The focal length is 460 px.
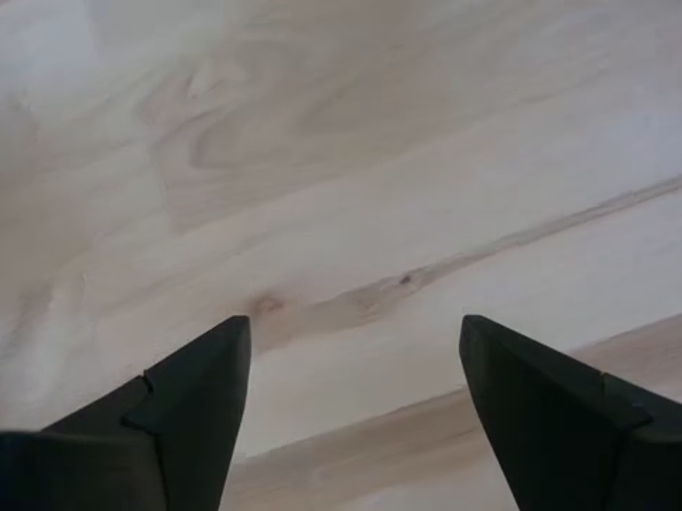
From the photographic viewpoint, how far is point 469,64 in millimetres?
191

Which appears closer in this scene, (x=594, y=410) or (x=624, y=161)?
(x=594, y=410)

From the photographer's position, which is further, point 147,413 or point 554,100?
point 554,100

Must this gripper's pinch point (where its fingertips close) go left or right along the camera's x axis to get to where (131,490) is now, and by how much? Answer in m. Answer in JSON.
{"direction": "left", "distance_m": 0.028}

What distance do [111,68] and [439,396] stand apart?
201 mm

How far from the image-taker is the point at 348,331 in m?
0.180

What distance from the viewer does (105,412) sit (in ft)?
0.197

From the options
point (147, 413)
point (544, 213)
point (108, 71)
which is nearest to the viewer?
point (147, 413)

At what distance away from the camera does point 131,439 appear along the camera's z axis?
5.2cm

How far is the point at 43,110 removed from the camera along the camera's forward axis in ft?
0.674

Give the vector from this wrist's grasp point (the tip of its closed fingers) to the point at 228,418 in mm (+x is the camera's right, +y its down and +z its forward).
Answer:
(-26, 11, -24)

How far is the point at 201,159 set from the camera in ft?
0.641

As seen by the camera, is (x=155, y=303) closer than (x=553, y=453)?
No

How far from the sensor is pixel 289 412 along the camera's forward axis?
17.8cm

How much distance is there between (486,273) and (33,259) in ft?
0.633

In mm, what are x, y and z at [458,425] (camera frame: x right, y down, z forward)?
(43, 63, 172)

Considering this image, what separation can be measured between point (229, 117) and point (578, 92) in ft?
0.466

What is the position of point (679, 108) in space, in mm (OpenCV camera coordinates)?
(129, -56, 181)

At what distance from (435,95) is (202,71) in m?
0.102

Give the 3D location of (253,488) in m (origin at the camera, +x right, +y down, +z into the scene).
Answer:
(-0.034, 0.091, 0.175)

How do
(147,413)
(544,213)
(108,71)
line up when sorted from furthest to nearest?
(108,71), (544,213), (147,413)

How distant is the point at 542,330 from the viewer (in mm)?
174

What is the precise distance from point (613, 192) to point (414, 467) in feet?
0.420

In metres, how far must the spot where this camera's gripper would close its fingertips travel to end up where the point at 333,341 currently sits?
0.072

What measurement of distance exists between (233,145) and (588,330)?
0.517ft

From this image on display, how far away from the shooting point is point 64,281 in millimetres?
193

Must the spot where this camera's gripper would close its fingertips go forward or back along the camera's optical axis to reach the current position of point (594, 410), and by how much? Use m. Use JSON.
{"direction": "back", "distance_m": 0.045}
